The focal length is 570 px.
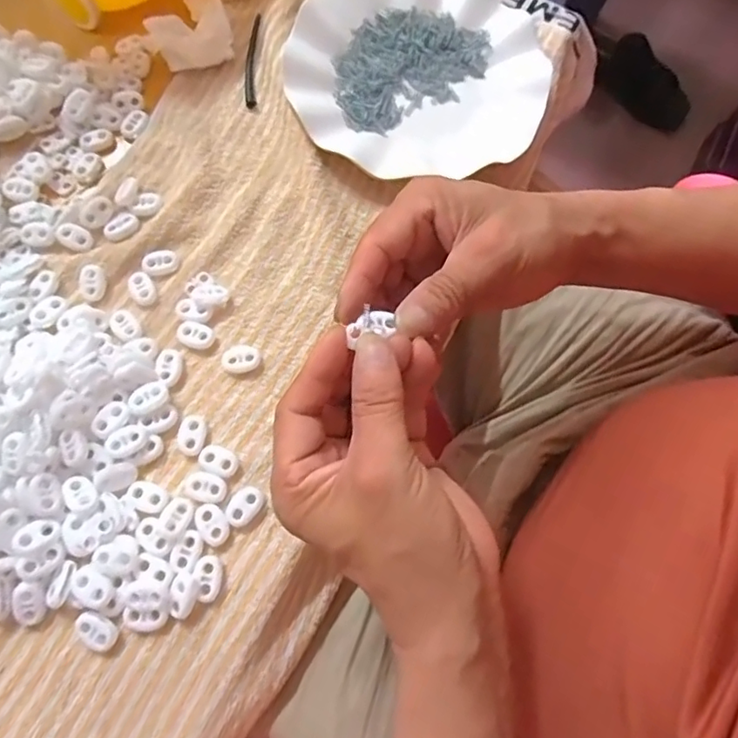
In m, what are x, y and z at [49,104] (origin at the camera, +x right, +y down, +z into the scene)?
(-0.217, -0.180, 0.369)

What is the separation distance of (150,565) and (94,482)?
0.054 meters

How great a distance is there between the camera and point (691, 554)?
268 mm

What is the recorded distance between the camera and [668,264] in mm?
330

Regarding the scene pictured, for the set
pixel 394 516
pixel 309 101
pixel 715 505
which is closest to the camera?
pixel 394 516

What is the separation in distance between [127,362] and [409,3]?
1.085 feet

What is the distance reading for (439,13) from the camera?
1.342 feet

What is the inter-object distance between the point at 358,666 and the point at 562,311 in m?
0.266

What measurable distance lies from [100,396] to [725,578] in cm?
32.0

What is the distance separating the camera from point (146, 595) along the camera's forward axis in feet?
0.980

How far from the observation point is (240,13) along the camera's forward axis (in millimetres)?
415

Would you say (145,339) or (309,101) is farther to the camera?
(309,101)

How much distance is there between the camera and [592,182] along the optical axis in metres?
1.053

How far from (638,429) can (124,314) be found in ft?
1.014

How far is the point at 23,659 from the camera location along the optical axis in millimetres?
300

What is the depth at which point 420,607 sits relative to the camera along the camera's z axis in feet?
0.746

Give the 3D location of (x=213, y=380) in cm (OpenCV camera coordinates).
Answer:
(-9.3, 0.6, 34.0)

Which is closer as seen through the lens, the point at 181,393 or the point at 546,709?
the point at 546,709

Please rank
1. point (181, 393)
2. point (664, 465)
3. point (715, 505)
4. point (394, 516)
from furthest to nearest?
point (181, 393), point (664, 465), point (715, 505), point (394, 516)

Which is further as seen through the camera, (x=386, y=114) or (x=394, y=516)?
(x=386, y=114)

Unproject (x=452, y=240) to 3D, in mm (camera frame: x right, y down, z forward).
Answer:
(42, -65, 280)

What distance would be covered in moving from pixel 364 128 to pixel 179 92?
0.136 meters

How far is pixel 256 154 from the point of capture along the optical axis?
1.259ft
